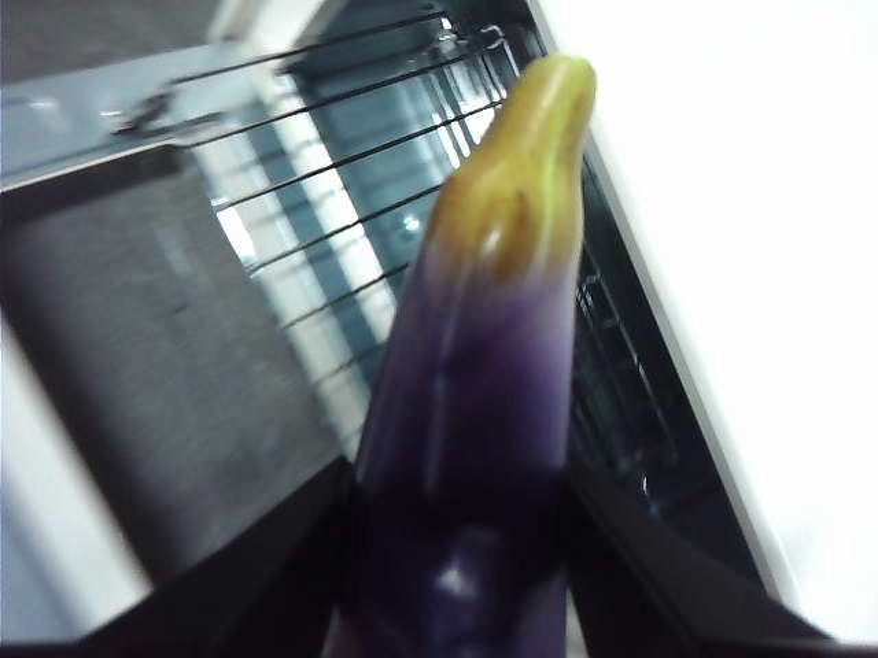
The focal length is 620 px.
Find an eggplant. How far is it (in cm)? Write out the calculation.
Pixel: (473, 454)
Edge pixels: (385, 352), (572, 363)
Size in the image = sqrt((572 - 385)^2 + (363 - 352)^2) = 187 px
True size: about 2.9 cm
Depth = focal length * true size / size in the image = 620 * 2.9 / 187 = 9.6 cm
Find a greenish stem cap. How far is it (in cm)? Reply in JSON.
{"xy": [528, 165], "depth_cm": 9.7}
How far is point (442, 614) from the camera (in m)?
0.089
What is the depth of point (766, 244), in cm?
19.7
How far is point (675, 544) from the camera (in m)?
0.086
